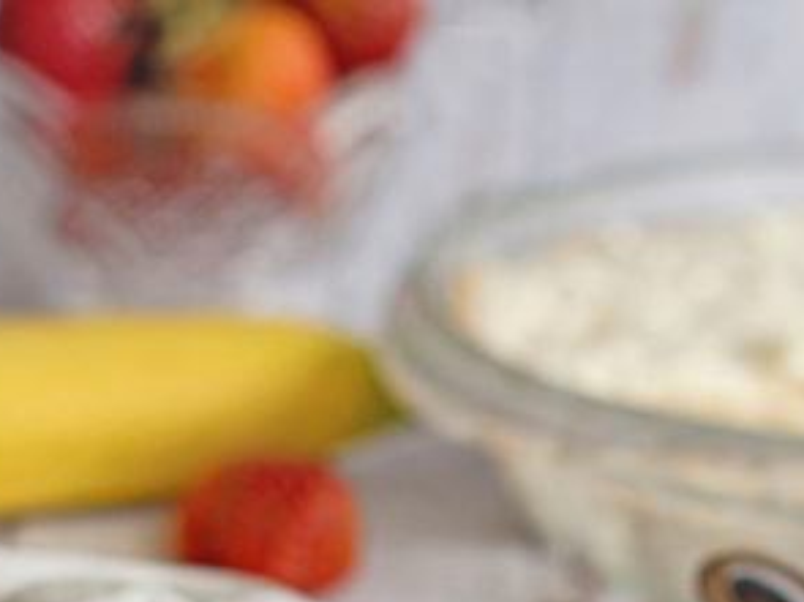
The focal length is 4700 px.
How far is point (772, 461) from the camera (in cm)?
82.9
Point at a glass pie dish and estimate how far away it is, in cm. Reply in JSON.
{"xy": [753, 483], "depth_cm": 83.4}
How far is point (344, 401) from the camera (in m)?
0.987
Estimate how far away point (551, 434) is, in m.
0.857
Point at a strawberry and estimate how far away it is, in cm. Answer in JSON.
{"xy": [273, 524], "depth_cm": 91.1}
